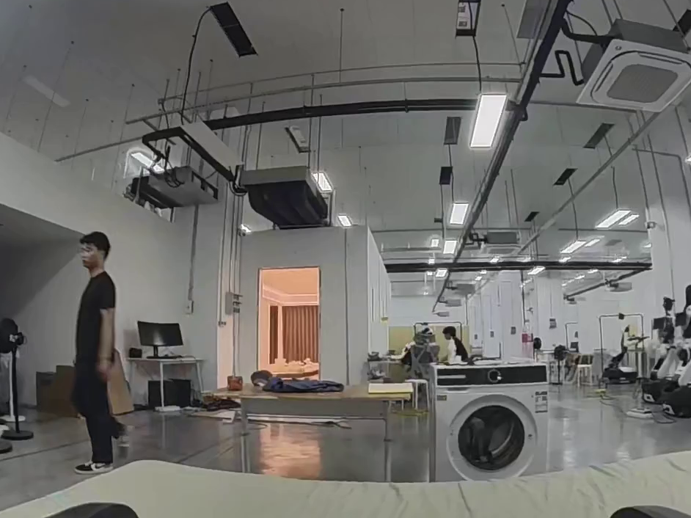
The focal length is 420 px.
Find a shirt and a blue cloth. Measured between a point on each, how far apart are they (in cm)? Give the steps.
Shirt: at (88, 336), depth: about 251.5 cm
Blue cloth: at (279, 383), depth: about 198.4 cm
Offset across the image: about 156.4 cm
Depth offset = 251.5 - 198.4 = 53.1 cm
Total distance = sqrt(offset across the image^2 + depth offset^2) = sqrt(156.4^2 + 53.1^2) = 165.2 cm
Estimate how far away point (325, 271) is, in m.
7.23
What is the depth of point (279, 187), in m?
5.94
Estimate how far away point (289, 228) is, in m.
7.36
